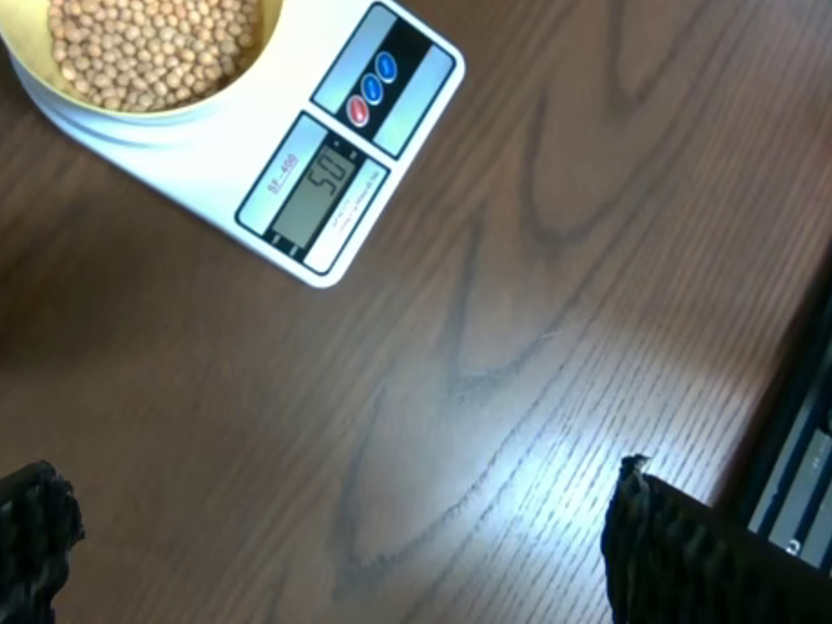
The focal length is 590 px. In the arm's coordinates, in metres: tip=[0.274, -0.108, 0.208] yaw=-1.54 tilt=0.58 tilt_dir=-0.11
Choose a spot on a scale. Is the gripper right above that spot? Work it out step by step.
Scale: at (281, 162)
Going straight down, the gripper lands at: (306, 411)
Offset right in the picture ≈ -0.015 m
Offset up in the picture ≈ 0.126 m
Picture right, in the arm's axes = (cos(yaw), sin(yaw)) = (cos(-1.54), sin(-1.54)) = (0.031, -1.000)
Picture up, in the arm's axes = (-sin(yaw), cos(yaw)) = (1.000, 0.031)
Move = offset right × picture right + offset up × picture up = -0.015 × (0.031, -1.000) + 0.126 × (1.000, 0.031) = (0.126, 0.019) m
Target = tip + move = (0.274, -0.108) + (0.126, 0.019) = (0.400, -0.089) m
Distance to move = √(0.126² + 0.019²) = 0.127 m
Lined up (within 0.02 m)? 0.127 ≥ 0.02, so no
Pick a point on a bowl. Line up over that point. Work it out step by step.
Bowl: at (28, 17)
Going straight down, the gripper lands at: (306, 411)
Offset right in the picture ≈ -0.122 m
Offset up in the picture ≈ 0.168 m
Picture right, in the arm's axes = (cos(yaw), sin(yaw)) = (cos(-1.54), sin(-1.54)) = (0.031, -1.000)
Picture up, in the arm's axes = (-sin(yaw), cos(yaw)) = (1.000, 0.031)
Move = offset right × picture right + offset up × picture up = -0.122 × (0.031, -1.000) + 0.168 × (1.000, 0.031) = (0.164, 0.127) m
Target = tip + move = (0.274, -0.108) + (0.164, 0.127) = (0.438, 0.019) m
Distance to move = √(0.164² + 0.127²) = 0.207 m
Already lined up (within 0.02 m)? 0.207 ≥ 0.02, so no
